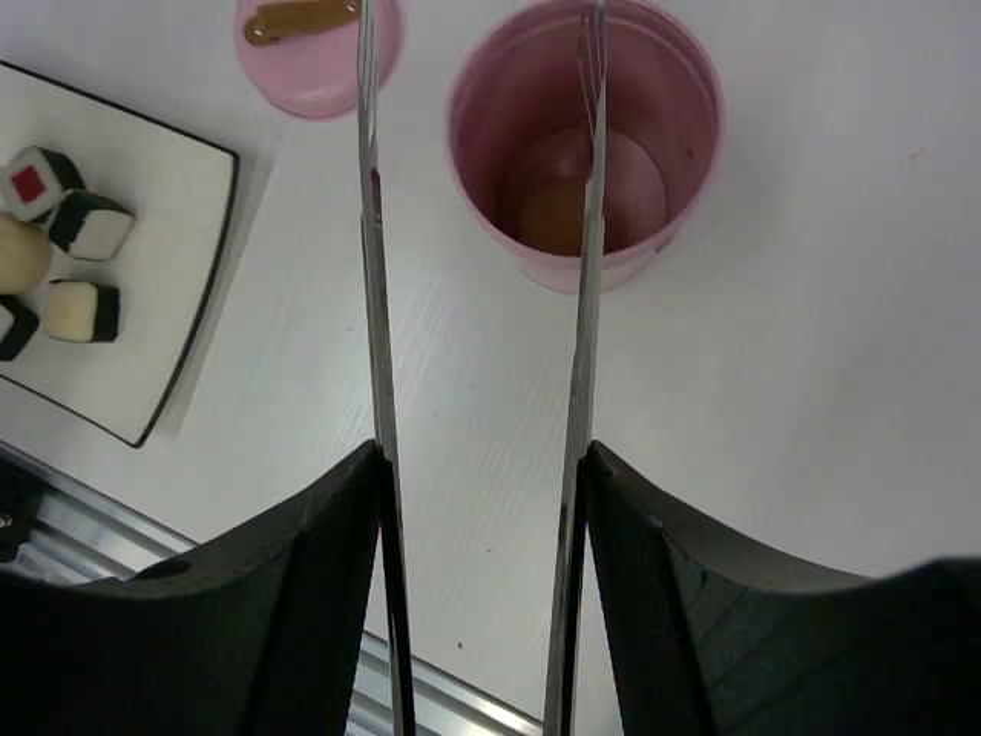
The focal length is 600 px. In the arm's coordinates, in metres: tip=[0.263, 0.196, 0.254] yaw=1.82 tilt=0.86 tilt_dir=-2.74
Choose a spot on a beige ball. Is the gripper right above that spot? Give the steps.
Beige ball: at (25, 252)
Where the gripper would land: (548, 393)
Gap right in the image: about -0.360 m
Gap up in the image: about 0.097 m
Image right, in the arm's axes = (cos(yaw), sin(yaw)) = (cos(1.82), sin(1.82)) = (-0.247, 0.969)
Image up, in the arm's axes = (-sin(yaw), cos(yaw)) = (-0.969, -0.247)
Move = gap right * image right + gap up * image up = -0.360 * (-0.247, 0.969) + 0.097 * (-0.969, -0.247) = (-0.005, -0.373) m
New position = tip + move = (0.263, 0.196) + (-0.005, -0.373) = (0.258, -0.177) m
Distance to move = sqrt((-0.005)^2 + (-0.373)^2) = 0.373 m
Lined up (within 0.02 m)? 0.373 >= 0.02, so no
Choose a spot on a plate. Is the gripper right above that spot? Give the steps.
Plate: at (175, 177)
Where the gripper would land: (548, 393)
Gap right in the image: about -0.255 m
Gap up in the image: about 0.147 m
Image right, in the arm's axes = (cos(yaw), sin(yaw)) = (cos(1.82), sin(1.82)) = (-0.247, 0.969)
Image up, in the arm's axes = (-sin(yaw), cos(yaw)) = (-0.969, -0.247)
Move = gap right * image right + gap up * image up = -0.255 * (-0.247, 0.969) + 0.147 * (-0.969, -0.247) = (-0.079, -0.283) m
New position = tip + move = (0.263, 0.196) + (-0.079, -0.283) = (0.184, -0.087) m
Distance to move = sqrt((-0.079)^2 + (-0.283)^2) = 0.294 m
Lined up (within 0.02 m)? 0.294 >= 0.02, so no
